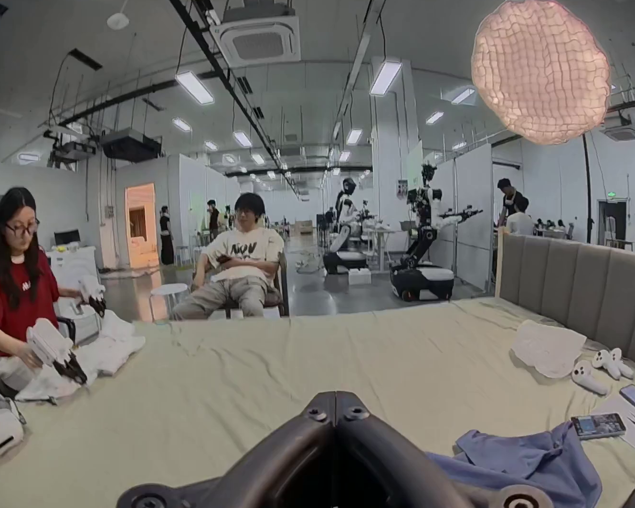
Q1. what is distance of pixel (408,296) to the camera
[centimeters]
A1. 282.3 cm

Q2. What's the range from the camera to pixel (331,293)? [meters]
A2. 3.429 m

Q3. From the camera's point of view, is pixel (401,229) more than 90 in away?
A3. Yep

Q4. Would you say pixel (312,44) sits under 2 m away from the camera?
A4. Nope

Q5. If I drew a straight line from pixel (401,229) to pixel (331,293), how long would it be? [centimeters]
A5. 153.9 cm

